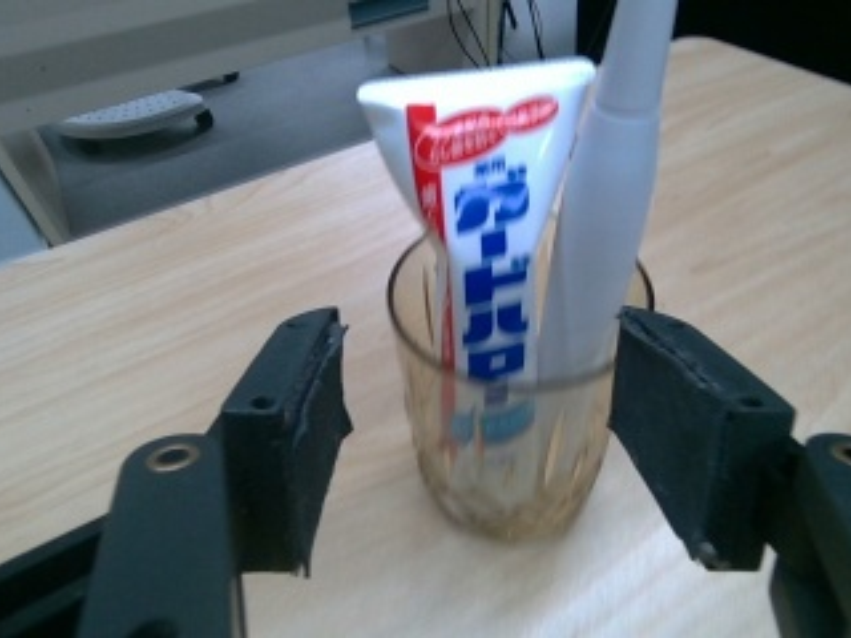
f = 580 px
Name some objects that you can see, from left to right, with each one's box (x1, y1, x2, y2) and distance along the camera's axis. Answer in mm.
- white toothpaste tube: [356, 58, 596, 380], 143 mm
- clear plastic cup: [388, 239, 612, 540], 186 mm
- white electric toothbrush: [537, 0, 675, 380], 139 mm

